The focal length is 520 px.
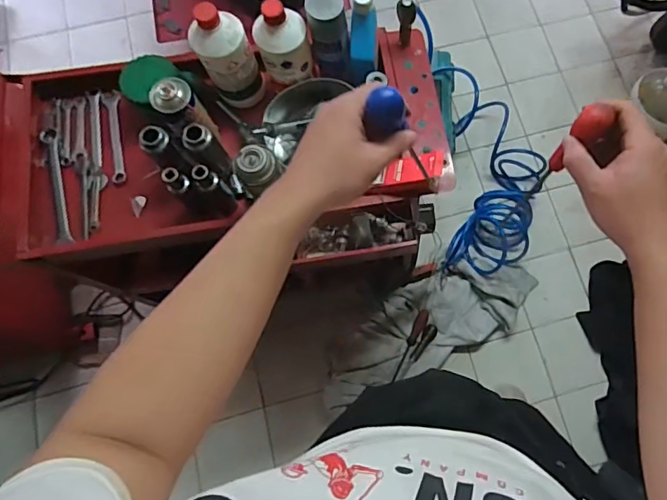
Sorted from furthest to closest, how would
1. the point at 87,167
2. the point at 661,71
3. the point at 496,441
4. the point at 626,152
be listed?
the point at 661,71 > the point at 87,167 > the point at 496,441 > the point at 626,152

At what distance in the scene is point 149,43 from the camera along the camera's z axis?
6.692ft

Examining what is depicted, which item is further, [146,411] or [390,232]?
[390,232]

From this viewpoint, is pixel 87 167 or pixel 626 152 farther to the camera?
pixel 87 167

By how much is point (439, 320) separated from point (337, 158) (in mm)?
1127

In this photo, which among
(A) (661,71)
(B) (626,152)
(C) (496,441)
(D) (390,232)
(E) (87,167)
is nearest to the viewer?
(B) (626,152)

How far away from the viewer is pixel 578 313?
1480mm

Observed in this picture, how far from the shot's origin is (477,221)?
158.5cm

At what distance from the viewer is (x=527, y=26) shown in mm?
1845

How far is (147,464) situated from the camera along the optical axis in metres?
0.42

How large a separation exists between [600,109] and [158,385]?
43.1 centimetres

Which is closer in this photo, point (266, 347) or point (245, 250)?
point (245, 250)

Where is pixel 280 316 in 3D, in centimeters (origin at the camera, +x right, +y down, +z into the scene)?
(-14.0, 18.7, 153.4)

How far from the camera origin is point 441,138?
939 millimetres

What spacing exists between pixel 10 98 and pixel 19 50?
4.211 feet

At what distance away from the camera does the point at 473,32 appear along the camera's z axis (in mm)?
1868

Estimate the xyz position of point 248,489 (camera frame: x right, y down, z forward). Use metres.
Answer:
(-0.044, 0.131, 0.303)

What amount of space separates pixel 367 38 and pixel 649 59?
146.5cm

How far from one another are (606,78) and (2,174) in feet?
5.70

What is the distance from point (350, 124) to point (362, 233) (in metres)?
0.42

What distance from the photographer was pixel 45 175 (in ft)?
3.42

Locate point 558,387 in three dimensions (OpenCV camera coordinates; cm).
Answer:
(66.7, 40.4, 146.9)

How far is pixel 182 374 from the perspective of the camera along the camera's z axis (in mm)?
432
